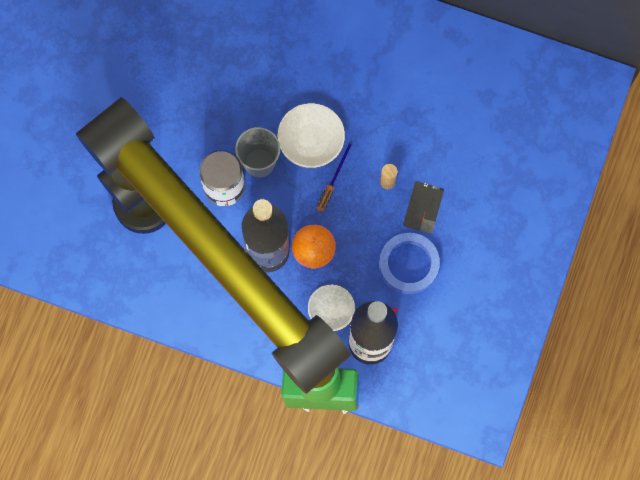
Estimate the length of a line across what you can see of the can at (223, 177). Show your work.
Actual size ≈ 7.0 cm
Opposite edges: (202, 182), (242, 174)
Size in pixels = sqrt((242 - 202)^2 + (182 - 174)^2) = 41 px
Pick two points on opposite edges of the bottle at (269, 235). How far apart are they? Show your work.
Actual size ≈ 7.2 cm
Opposite edges: (243, 235), (287, 235)
Size in pixels = 287 - 243 = 44 px
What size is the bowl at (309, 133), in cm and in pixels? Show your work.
Actual size ≈ 11.4 cm
Opposite edges: (288, 112), (333, 158)
Size in pixels = sqrt((333 - 288)^2 + (158 - 112)^2) = 64 px
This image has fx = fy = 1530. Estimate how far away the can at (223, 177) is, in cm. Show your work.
Distance from the camera = focal length * actual size / size in pixels = 1530 * 7.0 / 41 = 261.2 cm
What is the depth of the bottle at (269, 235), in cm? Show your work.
Distance from the camera = focal length * actual size / size in pixels = 1530 * 7.2 / 44 = 250.4 cm
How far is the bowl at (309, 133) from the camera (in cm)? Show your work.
Distance from the camera = focal length * actual size / size in pixels = 1530 * 11.4 / 64 = 272.5 cm
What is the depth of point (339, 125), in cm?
271.6
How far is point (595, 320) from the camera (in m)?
3.288
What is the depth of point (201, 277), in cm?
268.2
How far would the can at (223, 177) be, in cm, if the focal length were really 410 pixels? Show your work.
Distance from the camera = focal length * actual size / size in pixels = 410 * 7.0 / 41 = 70.0 cm
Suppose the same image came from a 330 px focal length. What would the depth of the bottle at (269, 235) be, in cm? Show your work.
Distance from the camera = focal length * actual size / size in pixels = 330 * 7.2 / 44 = 54.0 cm
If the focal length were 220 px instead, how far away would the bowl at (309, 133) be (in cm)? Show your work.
Distance from the camera = focal length * actual size / size in pixels = 220 * 11.4 / 64 = 39.2 cm
